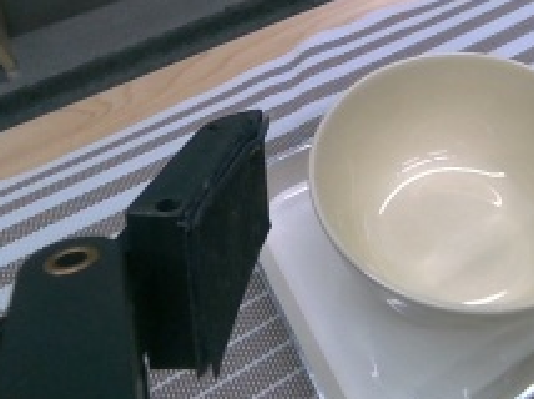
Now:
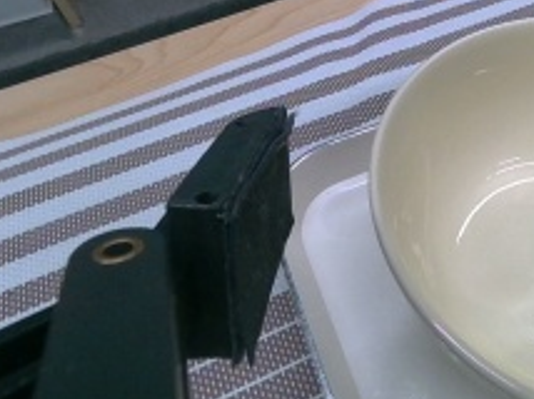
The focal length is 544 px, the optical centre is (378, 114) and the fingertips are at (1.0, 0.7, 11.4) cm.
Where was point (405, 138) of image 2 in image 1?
[333, 150]
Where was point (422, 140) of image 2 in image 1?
[347, 151]
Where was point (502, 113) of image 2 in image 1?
[404, 125]
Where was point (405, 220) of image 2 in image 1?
[339, 214]
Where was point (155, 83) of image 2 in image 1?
[126, 122]
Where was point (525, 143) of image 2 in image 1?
[421, 146]
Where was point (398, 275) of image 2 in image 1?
[341, 251]
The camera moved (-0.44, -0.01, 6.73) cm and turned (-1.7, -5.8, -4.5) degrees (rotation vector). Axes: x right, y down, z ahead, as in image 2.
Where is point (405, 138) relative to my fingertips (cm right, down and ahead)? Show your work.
Match in image 1: (333, 150)
Lens distortion: small
Without the rotation = (333, 150) rotated by (1.7, 5.8, 4.5) degrees = (386, 132)
Parallax in x = 386 - 405 = -19 px
Pixels from centre = 386 - 378 = 8 px
Depth = (focal length · move right - pixels from centre · move ahead) / parallax = (544 · (-0.44) - 8 · 6.73) / (-19) = (-239.36 - 53.84) / (-19) = -293.2 / (-19) = 15.4 cm
Right of the camera = (x - centre x) · depth / focal length = (405 - 378) · 15.4 / 544 = 0.8 cm
Down from the camera = (y - centre y) · depth / focal length = (138 - 114) · 15.4 / 544 = 0.7 cm
Offset = (right, down, depth) - fingertips = (0.8, 0.7, 15.4) - (1.0, 0.7, 11.4) = (-0.2, 0.0, 4.0) cm
Between the fingers? no
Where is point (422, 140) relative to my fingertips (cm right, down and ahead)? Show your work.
Match in image 1: (347, 151)
Lens distortion: small
Without the rotation = (347, 151) rotated by (1.7, 5.8, 4.5) degrees = (400, 134)
Parallax in x = 400 - 422 = -22 px
Pixels from centre = 400 - 378 = 22 px
Depth = (focal length · move right - pixels from centre · move ahead) / parallax = (544 · (-0.44) - 22 · 6.73) / (-22) = (-239.36 - 148.06) / (-22) = -387.42 / (-22) = 17.6 cm
Right of the camera = (x - centre x) · depth / focal length = (422 - 378) · 17.6 / 544 = 1.4 cm
Down from the camera = (y - centre y) · depth / focal length = (140 - 114) · 17.6 / 544 = 0.8 cm
Offset = (right, down, depth) - fingertips = (1.4, 0.8, 17.6) - (1.0, 0.7, 11.4) = (0.4, 0.1, 6.2) cm
Between the fingers? no
